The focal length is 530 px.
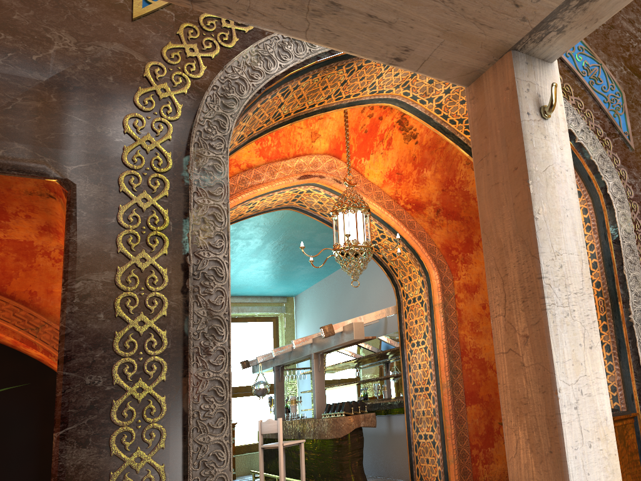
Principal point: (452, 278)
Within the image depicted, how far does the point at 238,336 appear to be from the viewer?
45.1 ft

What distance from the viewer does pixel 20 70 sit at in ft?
9.08

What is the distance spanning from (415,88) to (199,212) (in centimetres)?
289

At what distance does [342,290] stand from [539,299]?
10.8 meters

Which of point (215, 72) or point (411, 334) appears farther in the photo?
point (411, 334)

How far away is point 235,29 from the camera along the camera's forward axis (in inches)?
137

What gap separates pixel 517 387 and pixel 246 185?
585 cm

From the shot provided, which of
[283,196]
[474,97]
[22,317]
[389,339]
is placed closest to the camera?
[474,97]

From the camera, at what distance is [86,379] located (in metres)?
2.63

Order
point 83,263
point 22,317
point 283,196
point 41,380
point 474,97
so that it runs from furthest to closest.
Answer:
point 283,196 → point 41,380 → point 22,317 → point 83,263 → point 474,97

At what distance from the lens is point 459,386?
769 cm

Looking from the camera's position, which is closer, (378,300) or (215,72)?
(215,72)

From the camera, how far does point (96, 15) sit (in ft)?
9.95

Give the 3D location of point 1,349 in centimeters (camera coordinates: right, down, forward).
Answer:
(-466, 73, 557)

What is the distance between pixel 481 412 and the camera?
7821 mm

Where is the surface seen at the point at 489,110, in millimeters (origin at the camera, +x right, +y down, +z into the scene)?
(124, -560, 1775)

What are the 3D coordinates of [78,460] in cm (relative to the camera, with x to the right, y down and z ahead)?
(-175, 87, 254)

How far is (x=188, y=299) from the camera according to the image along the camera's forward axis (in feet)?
9.74

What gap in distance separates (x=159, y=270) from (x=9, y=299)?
11.0 feet

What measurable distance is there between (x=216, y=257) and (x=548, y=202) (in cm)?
212

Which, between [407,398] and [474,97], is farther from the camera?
[407,398]

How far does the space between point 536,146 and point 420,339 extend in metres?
6.60

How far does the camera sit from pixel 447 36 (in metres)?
1.60
